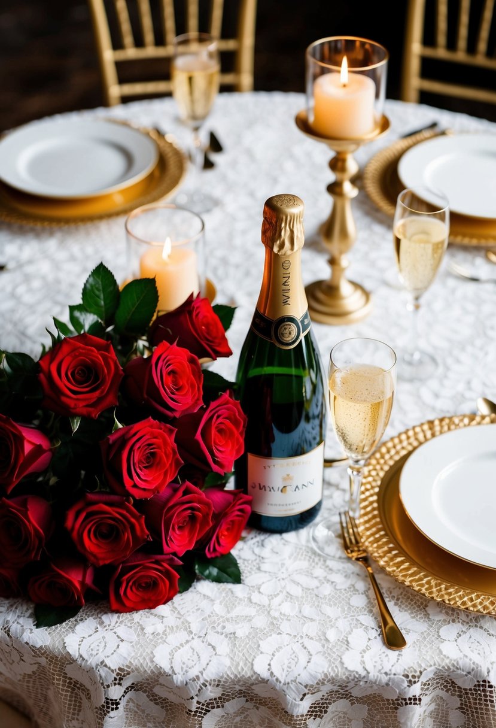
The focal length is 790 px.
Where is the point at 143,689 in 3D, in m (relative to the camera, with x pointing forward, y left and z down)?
(0.80, 0.11, 0.33)

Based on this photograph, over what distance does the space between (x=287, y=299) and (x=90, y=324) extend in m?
0.24

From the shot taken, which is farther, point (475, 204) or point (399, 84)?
point (399, 84)

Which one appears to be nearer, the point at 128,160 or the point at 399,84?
the point at 128,160

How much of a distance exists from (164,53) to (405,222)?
144 cm

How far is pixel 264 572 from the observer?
2.88ft

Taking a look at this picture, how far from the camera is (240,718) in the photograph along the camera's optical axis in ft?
2.66

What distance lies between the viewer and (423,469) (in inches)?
36.5

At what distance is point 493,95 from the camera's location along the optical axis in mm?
2127

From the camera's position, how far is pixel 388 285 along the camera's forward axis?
129cm

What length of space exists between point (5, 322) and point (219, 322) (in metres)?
0.46

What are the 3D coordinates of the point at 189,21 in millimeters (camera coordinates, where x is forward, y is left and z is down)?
(2281, 168, -989)

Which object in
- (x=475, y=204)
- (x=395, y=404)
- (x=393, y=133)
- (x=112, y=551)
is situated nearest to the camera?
(x=112, y=551)

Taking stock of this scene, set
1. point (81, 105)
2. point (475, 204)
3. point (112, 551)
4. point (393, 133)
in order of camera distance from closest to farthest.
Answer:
1. point (112, 551)
2. point (475, 204)
3. point (393, 133)
4. point (81, 105)

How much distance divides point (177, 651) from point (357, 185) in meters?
0.96

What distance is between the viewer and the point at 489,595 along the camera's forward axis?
2.65 ft

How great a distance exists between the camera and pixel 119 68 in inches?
167

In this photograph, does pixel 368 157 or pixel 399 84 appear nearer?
pixel 368 157

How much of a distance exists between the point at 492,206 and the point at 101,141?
77 centimetres

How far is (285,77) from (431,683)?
12.3ft

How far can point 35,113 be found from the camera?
383 cm

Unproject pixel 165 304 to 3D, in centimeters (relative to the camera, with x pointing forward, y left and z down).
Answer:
(110, 12, -8)

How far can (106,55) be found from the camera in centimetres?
218
